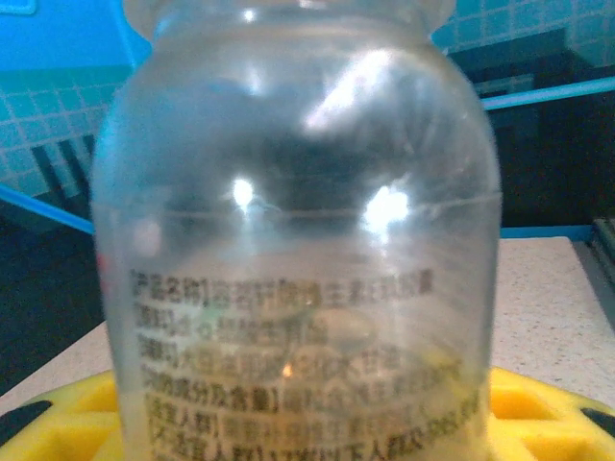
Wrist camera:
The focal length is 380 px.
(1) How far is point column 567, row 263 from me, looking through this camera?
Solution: Looking through the camera, point column 567, row 263 is about 19.5 in away.
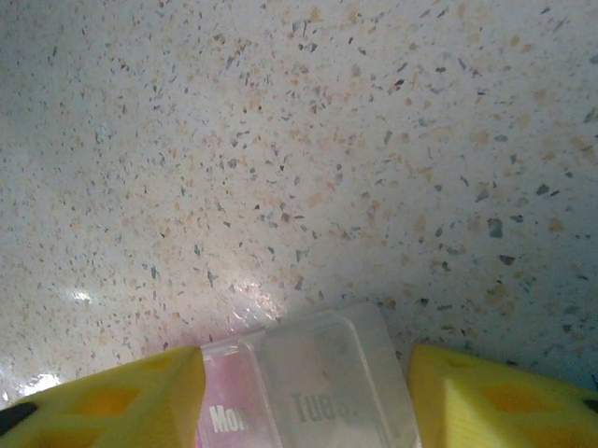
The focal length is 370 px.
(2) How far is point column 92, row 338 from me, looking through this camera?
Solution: Looking through the camera, point column 92, row 338 is about 6.7 in away.
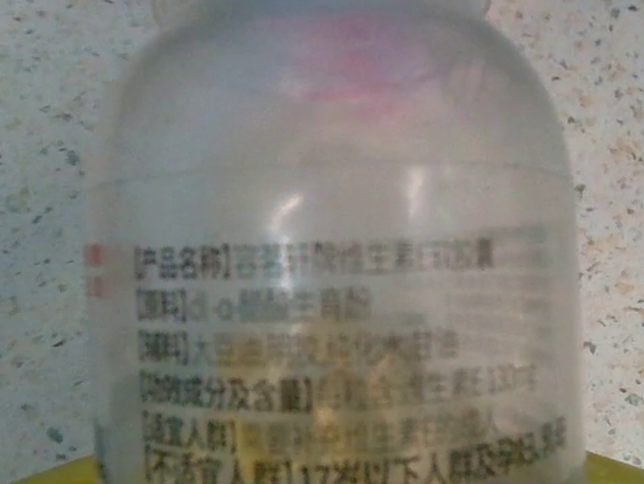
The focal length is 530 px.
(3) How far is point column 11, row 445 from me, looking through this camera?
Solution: Looking through the camera, point column 11, row 445 is about 6.2 in away.
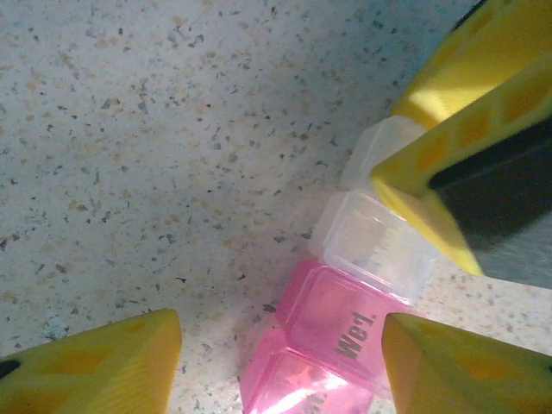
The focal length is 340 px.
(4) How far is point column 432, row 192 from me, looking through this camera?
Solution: Looking through the camera, point column 432, row 192 is about 2.9 in away.
